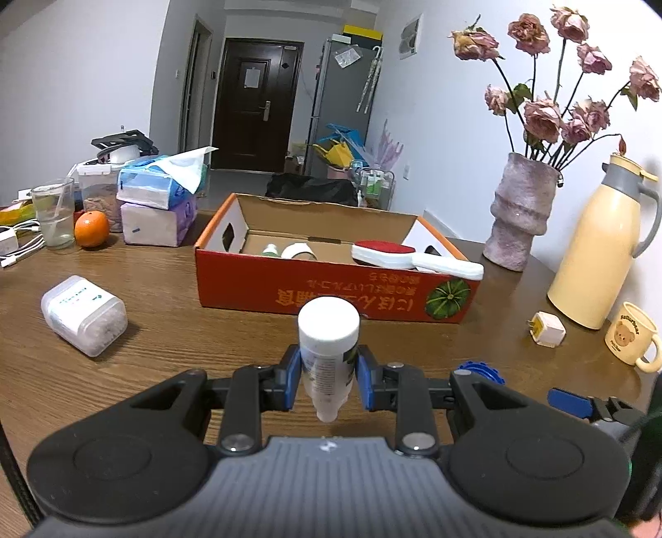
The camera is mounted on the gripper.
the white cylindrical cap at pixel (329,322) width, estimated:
2.3 cm
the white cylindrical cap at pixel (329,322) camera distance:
11.8 cm
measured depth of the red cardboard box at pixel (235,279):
30.9 cm
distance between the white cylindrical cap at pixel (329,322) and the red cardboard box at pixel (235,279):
21.4 cm
